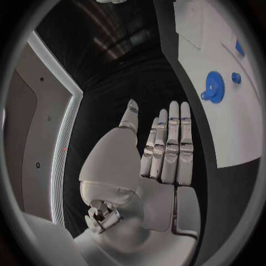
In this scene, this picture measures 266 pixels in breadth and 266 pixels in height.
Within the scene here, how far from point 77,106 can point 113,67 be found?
1.068 meters

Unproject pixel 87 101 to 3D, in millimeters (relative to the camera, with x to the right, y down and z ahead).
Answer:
(-942, -511, 1293)

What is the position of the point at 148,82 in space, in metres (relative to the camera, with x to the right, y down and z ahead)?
(0.170, -0.496, 0.825)

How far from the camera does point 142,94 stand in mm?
810

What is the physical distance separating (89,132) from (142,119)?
800 millimetres

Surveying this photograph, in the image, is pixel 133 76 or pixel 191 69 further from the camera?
pixel 133 76

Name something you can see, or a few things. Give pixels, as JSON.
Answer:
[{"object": "blue gear", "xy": [212, 85]}]

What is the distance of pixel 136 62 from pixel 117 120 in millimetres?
793

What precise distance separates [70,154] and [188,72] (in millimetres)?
1802

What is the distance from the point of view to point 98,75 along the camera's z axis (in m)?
1.167

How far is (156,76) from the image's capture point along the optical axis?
0.801 metres

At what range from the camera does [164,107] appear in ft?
2.199

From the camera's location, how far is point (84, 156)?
94.2 centimetres

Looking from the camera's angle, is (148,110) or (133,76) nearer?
(148,110)

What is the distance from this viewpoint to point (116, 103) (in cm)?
93.8

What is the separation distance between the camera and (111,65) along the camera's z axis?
1028mm

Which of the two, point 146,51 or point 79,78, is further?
point 79,78

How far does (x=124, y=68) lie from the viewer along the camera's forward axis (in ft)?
3.512
